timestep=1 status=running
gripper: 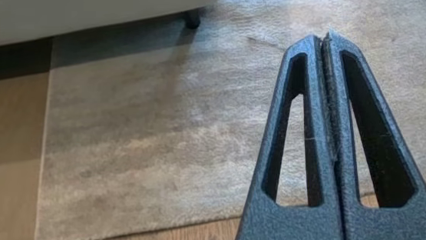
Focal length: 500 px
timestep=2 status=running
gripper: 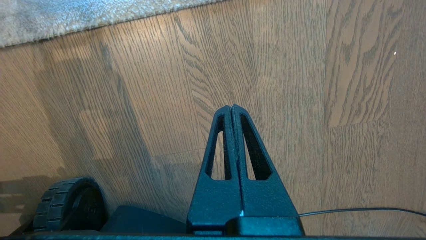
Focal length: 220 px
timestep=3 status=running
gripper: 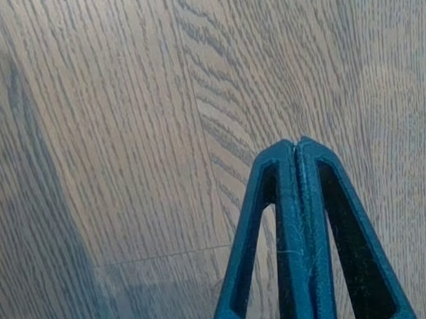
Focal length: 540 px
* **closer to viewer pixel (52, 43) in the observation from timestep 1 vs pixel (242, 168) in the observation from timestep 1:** pixel (242, 168) in the observation from timestep 1
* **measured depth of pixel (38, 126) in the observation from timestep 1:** 114.4 cm
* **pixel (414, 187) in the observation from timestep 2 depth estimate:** 51.0 cm
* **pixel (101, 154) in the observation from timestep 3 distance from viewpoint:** 43.6 cm
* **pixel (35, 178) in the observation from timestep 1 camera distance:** 109.2 cm
